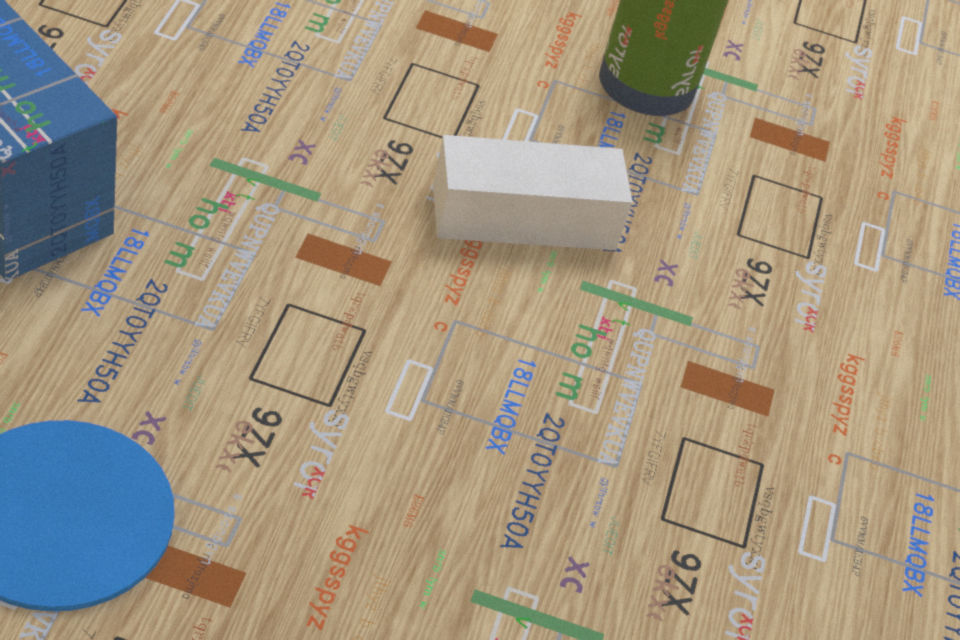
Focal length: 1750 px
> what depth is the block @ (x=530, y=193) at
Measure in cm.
About 88.9 centimeters
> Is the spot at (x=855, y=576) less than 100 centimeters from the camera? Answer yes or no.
Yes
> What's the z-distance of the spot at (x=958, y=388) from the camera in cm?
About 90.1 centimeters
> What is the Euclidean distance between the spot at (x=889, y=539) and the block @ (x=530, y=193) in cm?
About 24.5 centimeters
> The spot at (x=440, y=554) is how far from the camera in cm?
About 77.6 centimeters
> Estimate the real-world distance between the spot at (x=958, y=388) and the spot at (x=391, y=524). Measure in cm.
About 31.4 centimeters
